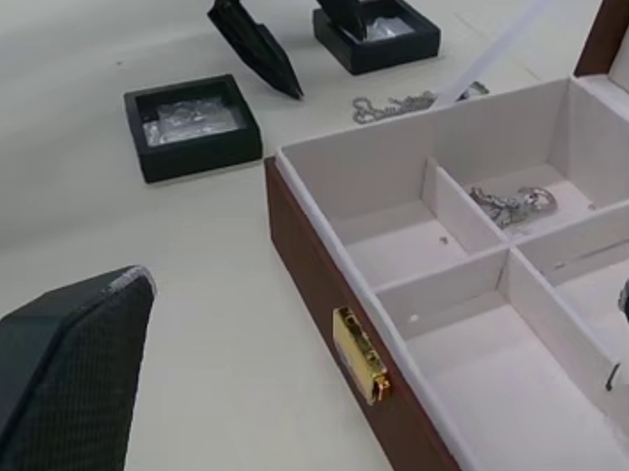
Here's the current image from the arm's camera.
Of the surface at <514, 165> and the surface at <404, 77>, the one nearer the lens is the surface at <514, 165>.
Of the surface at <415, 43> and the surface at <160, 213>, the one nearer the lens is the surface at <160, 213>.
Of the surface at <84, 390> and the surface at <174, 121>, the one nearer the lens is the surface at <84, 390>.
